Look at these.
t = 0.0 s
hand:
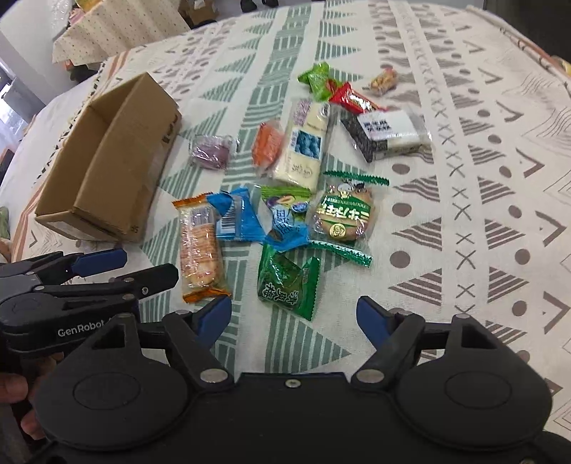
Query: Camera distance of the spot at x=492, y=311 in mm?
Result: Around 172 millimetres.
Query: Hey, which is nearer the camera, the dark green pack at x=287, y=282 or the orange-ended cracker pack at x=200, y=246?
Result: The dark green pack.
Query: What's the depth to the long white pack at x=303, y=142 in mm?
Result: Around 243 millimetres.
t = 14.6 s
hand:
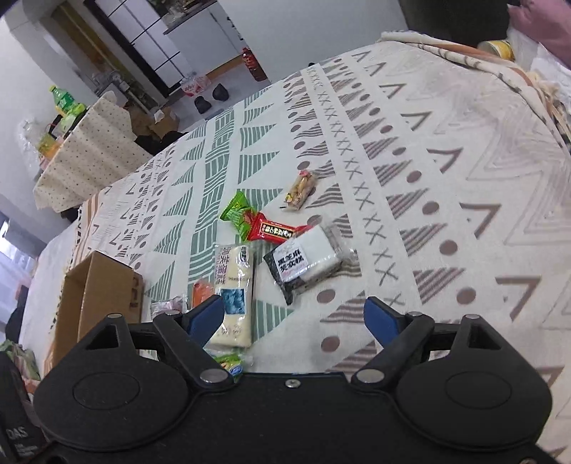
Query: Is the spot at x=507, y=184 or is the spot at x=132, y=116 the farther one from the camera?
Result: The spot at x=132, y=116.
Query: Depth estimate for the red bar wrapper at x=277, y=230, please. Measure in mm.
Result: Around 289 millimetres.
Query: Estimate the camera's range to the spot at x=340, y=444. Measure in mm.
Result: Around 37 millimetres.
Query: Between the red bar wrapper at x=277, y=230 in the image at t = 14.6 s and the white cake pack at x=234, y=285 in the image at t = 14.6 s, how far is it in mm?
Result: Around 75 millimetres.
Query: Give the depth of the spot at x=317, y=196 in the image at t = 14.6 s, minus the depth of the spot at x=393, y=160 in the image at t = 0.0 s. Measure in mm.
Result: 71 millimetres.
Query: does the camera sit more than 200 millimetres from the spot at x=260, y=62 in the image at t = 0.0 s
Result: Yes.
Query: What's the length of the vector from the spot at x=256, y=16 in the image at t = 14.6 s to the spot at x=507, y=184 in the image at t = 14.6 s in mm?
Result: Around 1440 millimetres.
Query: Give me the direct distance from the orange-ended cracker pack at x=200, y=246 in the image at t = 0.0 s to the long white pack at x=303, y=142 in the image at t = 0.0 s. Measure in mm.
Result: Around 138 millimetres.
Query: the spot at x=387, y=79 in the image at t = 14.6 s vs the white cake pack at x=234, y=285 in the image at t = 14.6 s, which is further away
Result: The spot at x=387, y=79 in the image at t = 14.6 s.
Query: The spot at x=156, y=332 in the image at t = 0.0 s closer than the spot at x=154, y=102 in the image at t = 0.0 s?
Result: Yes.
